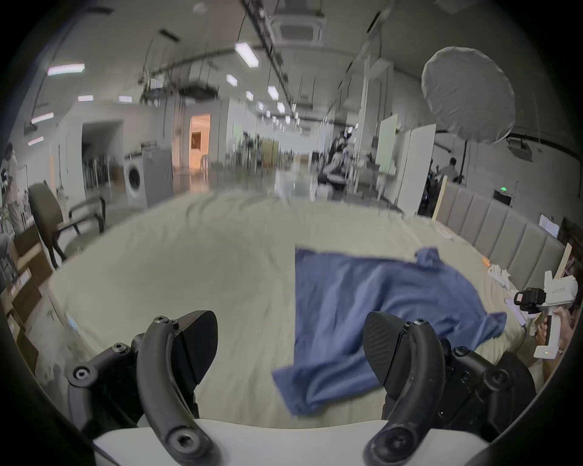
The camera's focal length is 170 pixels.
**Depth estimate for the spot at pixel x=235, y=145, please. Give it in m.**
6.41 meters, roughly.

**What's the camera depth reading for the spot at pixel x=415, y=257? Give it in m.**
That's 0.56 meters.

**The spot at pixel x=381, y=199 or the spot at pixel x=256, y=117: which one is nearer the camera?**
That's the spot at pixel x=381, y=199.

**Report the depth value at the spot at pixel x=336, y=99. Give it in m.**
The camera is 5.88 meters from the spot at pixel x=336, y=99.

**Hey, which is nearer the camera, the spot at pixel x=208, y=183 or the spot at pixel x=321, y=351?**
The spot at pixel x=321, y=351 is nearer the lens.

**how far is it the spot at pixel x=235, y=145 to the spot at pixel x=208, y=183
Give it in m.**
It comes to 3.52 meters.

